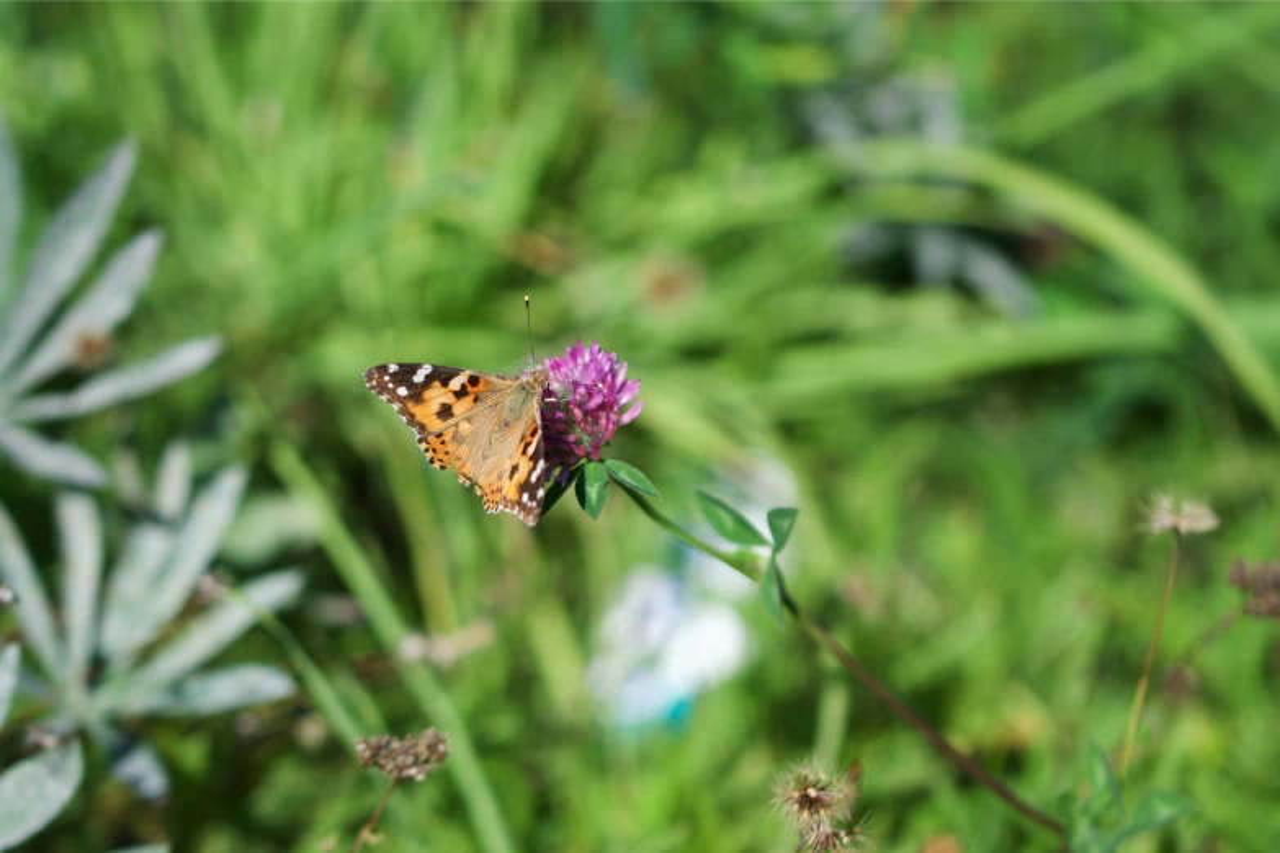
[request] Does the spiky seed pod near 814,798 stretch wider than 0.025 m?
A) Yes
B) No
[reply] B)
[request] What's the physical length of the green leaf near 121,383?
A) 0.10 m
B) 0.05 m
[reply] B)
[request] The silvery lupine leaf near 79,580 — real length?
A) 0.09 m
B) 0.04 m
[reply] B)
